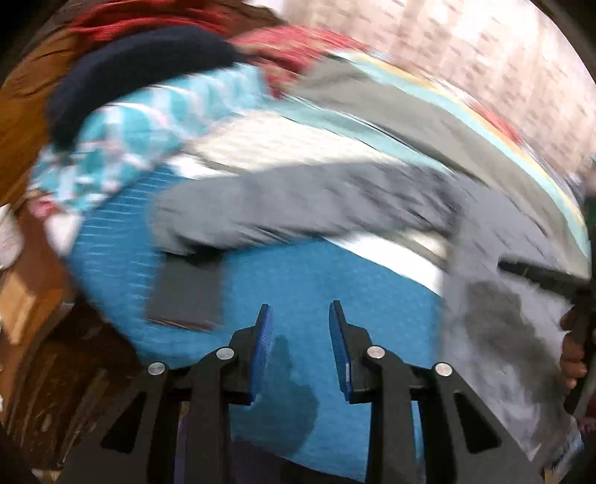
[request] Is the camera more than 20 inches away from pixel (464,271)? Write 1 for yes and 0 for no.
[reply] 0
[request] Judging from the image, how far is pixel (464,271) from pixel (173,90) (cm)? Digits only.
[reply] 51.9
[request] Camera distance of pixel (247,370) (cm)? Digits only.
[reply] 7.1
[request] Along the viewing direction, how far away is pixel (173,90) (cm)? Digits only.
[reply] 28.6
